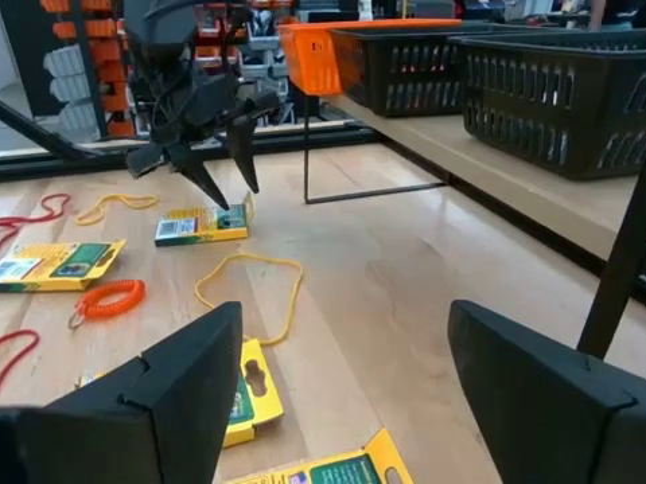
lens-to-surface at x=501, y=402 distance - 8.5 cm.
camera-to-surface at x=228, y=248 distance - 45.4 cm.
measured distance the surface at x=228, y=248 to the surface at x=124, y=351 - 16.4 cm.
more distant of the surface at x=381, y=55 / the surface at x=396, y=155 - The surface at x=396, y=155.
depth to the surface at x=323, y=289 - 39.0 cm.
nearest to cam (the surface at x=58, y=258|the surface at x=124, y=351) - The surface at x=124, y=351.
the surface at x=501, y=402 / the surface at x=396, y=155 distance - 67.1 cm.
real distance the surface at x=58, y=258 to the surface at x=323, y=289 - 25.5 cm.
